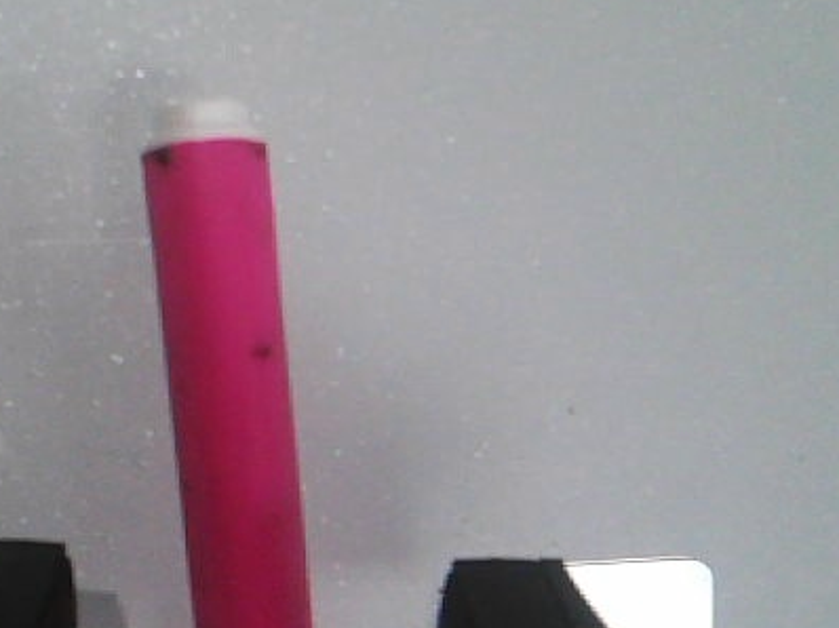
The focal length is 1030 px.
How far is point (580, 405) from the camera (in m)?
0.14
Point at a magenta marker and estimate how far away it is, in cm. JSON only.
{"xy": [209, 178], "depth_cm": 12.2}
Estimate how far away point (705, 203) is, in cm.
14.3
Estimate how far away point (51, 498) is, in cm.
13.9
